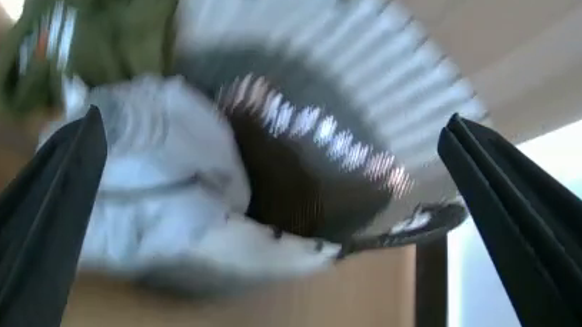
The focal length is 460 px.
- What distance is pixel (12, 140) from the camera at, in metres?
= 0.686
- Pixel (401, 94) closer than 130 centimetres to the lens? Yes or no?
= yes
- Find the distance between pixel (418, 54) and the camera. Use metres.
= 0.635
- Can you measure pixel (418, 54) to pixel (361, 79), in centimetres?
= 9.4
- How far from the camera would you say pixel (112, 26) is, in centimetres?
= 38.1
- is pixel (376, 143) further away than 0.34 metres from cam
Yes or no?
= yes
